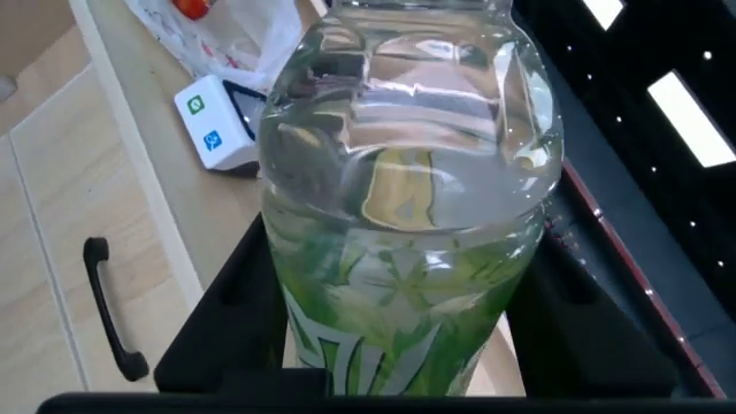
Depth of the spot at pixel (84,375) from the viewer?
Roughly 318 mm from the viewpoint.
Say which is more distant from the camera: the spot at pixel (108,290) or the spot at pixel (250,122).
The spot at pixel (250,122) is more distant.
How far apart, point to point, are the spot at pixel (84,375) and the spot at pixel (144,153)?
Approximately 198 mm.
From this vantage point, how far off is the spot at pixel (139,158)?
Its depth is about 335 mm.
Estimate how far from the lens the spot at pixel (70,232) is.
That's 342 mm.
